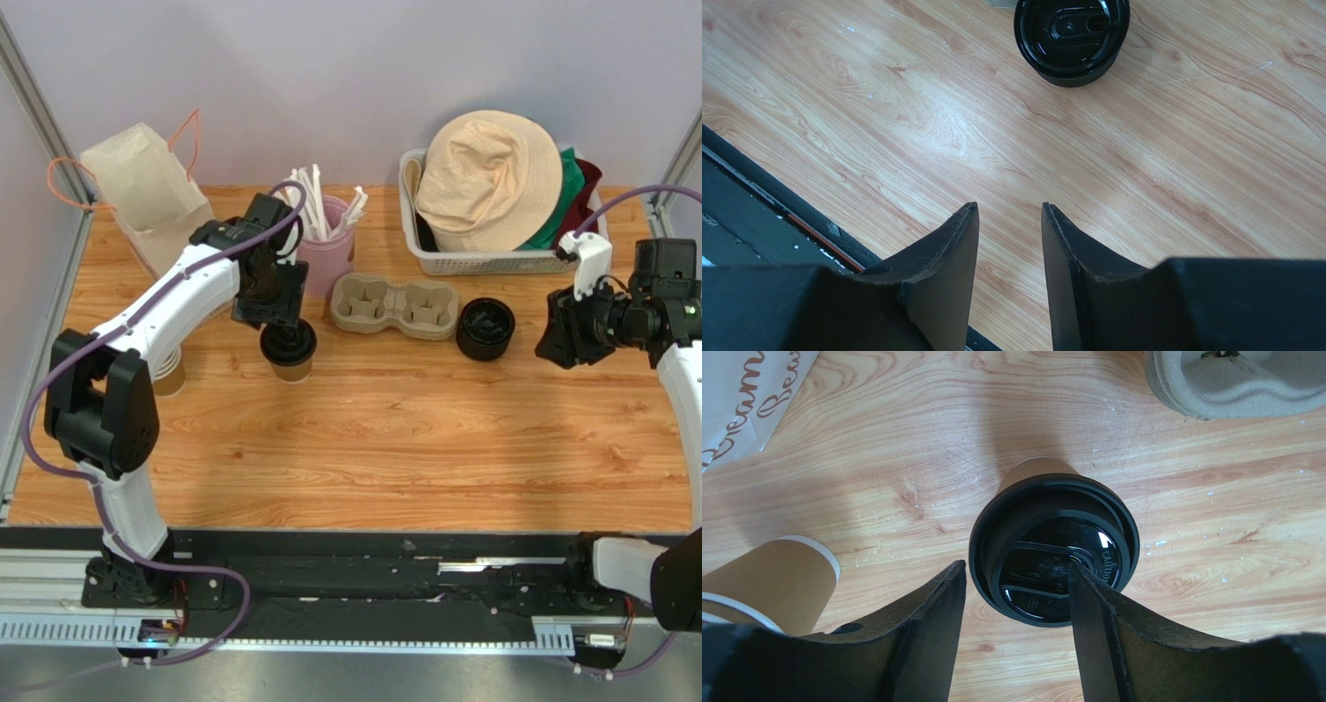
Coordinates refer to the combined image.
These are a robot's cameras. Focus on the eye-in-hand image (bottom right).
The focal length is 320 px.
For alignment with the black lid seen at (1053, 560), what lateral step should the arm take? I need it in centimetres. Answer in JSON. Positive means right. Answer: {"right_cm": 1.7}
